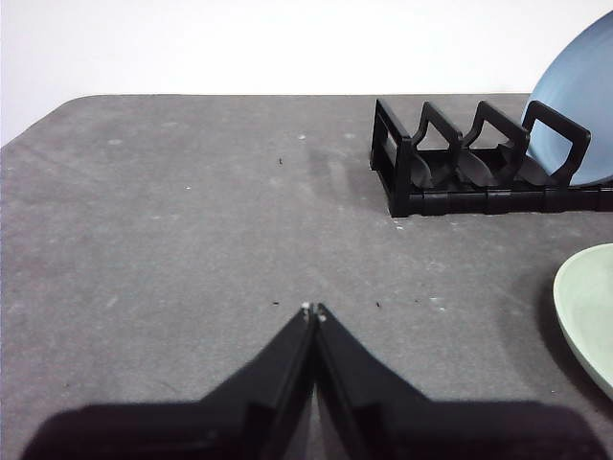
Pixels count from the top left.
| estimated depth of the surface at (476, 89) | 0.758 m |
| closer to camera (the surface at (564, 229) vs the surface at (13, 146)) | the surface at (564, 229) |
| the surface at (194, 29) depth from viewpoint | 0.680 m |
| the surface at (269, 231) z-depth | 0.383 m |
| less depth (the surface at (310, 441) vs the surface at (320, 217)) | the surface at (310, 441) |
| est. distance the surface at (269, 231) to the surface at (13, 146) | 0.369 m |
| distance the surface at (564, 229) to the surface at (310, 441) | 0.305 m |
